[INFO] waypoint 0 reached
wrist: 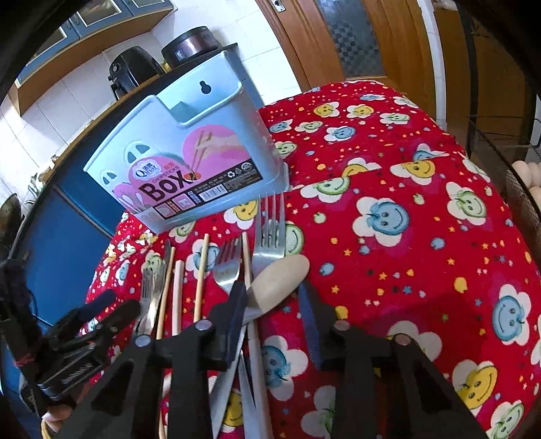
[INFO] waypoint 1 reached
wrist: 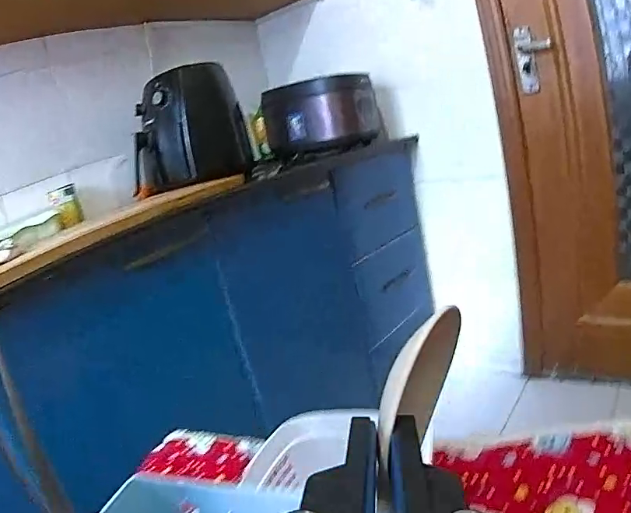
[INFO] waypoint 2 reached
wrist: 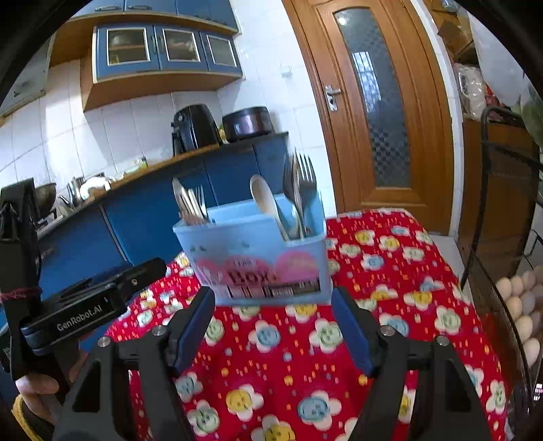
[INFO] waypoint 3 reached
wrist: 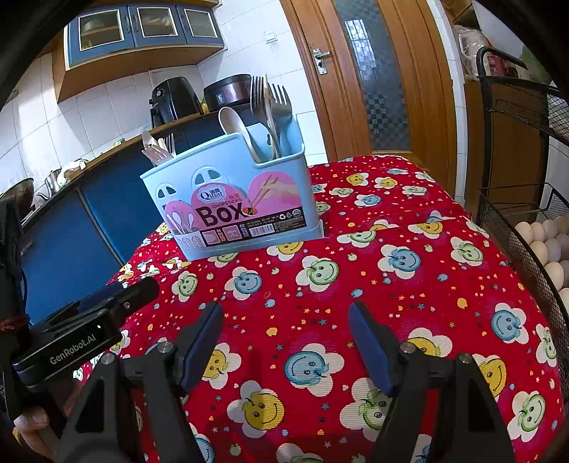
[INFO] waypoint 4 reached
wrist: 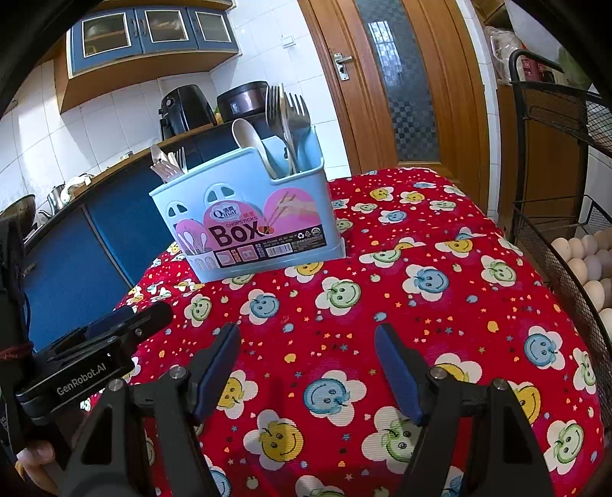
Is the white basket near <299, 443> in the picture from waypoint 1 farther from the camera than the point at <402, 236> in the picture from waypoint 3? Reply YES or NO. YES
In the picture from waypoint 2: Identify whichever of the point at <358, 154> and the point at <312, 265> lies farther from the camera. The point at <358, 154>
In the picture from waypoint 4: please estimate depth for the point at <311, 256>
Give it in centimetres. Around 24.2 centimetres
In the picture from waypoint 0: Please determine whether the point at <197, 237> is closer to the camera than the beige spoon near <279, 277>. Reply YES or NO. NO
